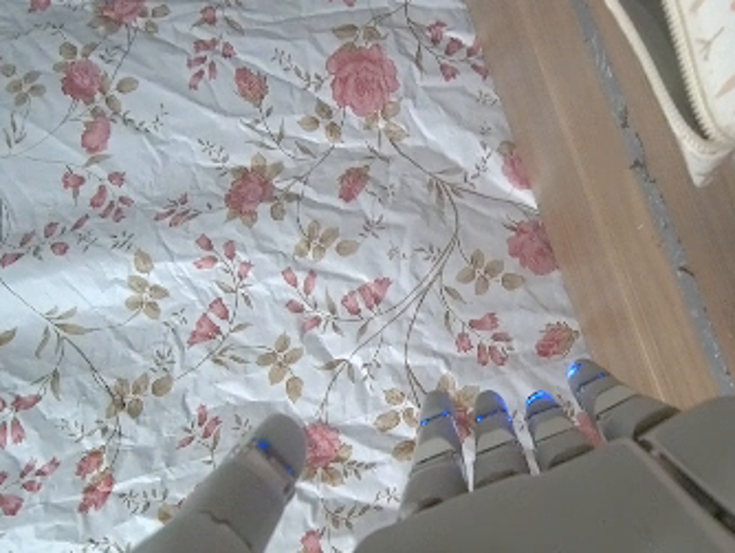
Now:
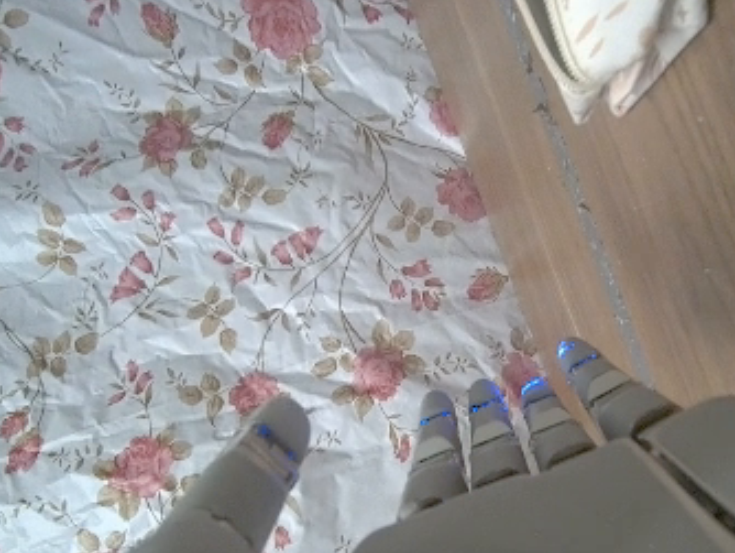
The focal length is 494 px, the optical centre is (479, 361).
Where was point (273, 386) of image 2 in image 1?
[335, 438]
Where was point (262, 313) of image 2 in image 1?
[329, 363]
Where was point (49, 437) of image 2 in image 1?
[121, 477]
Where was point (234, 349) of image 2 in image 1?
[299, 397]
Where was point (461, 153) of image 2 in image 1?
[533, 205]
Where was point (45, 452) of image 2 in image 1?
[116, 493]
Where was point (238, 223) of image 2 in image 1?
[311, 273]
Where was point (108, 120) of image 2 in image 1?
[199, 174]
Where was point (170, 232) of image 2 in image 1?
[247, 280]
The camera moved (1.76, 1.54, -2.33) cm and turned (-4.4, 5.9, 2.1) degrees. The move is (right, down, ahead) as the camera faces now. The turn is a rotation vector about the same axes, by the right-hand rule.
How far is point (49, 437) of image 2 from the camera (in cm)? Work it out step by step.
Same point in image 1: (121, 477)
Lens distortion: small, but non-square pixels can throw off triangulation
Depth ≈ 47.1 cm
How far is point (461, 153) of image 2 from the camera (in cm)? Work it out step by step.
Same point in image 1: (533, 205)
Lens distortion: small, but non-square pixels can throw off triangulation
Depth ≈ 55.1 cm
